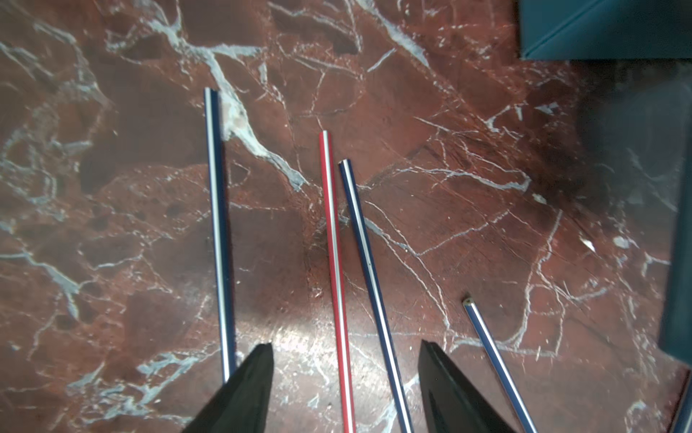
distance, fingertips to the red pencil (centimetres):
10.3
